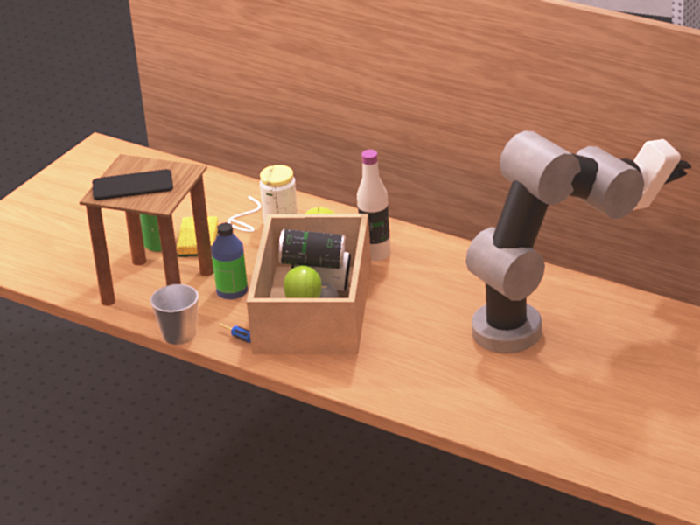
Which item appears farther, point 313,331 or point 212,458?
point 212,458

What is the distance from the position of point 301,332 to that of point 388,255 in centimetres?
35.8

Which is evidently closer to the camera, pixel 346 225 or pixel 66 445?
pixel 346 225

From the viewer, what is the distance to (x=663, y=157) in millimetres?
3815

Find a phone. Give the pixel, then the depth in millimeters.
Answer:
(132, 185), 3920 millimeters

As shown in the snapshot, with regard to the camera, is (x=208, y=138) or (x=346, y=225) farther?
(x=208, y=138)

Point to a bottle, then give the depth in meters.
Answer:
[374, 206], 4.030 meters

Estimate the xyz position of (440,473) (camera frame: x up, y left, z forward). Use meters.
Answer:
(-0.468, -0.200, 4.554)

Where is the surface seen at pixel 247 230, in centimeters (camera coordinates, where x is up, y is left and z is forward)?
(6.5, 21.1, 421.6)

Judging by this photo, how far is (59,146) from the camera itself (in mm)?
5869

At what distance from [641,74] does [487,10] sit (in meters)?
0.34

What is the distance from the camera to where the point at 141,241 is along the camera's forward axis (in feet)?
13.50

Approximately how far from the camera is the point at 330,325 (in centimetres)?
381.0

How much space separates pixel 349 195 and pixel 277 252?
49.0 centimetres

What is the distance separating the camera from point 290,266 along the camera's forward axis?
4.10 metres

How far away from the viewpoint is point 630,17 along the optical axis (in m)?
3.90

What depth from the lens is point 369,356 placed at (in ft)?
12.58

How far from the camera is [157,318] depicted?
3882mm

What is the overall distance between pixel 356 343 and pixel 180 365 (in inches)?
47.46
